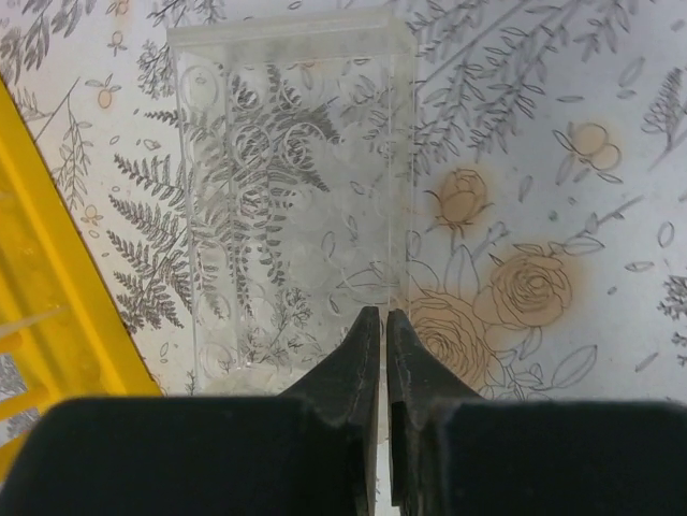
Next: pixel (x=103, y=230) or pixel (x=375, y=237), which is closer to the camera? Pixel (x=375, y=237)
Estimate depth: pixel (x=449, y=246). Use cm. ~16.5 centimetres
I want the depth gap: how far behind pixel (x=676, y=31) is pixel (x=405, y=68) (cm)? ~3.7 centimetres
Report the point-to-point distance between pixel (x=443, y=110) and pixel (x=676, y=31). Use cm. ~7.1 centimetres
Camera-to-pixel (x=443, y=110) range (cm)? ~15.8 centimetres
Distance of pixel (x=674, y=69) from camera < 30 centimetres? Yes
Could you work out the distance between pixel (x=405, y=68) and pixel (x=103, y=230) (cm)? ~17.0 centimetres
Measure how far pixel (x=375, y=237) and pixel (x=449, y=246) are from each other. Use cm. ~2.9 centimetres
